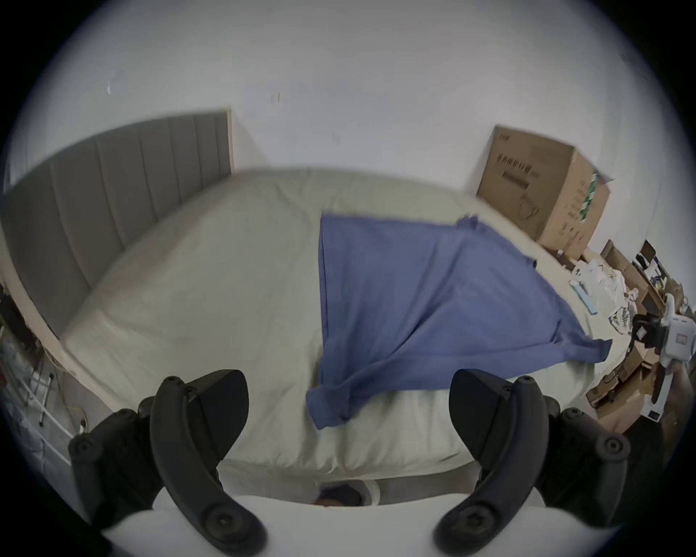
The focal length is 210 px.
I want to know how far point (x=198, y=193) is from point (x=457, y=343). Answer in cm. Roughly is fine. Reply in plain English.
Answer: Point (x=198, y=193) and point (x=457, y=343) sit about 99cm from each other.
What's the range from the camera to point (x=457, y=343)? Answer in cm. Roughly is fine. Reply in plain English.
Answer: Along the camera's viewing axis, point (x=457, y=343) is 26cm out.
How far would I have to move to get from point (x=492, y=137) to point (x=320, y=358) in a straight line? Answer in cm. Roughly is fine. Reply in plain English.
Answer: The actual distance between point (x=492, y=137) and point (x=320, y=358) is close to 149cm.
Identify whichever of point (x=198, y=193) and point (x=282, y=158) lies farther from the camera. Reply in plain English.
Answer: Between point (x=282, y=158) and point (x=198, y=193), the one that lies farther from the camera is point (x=282, y=158).
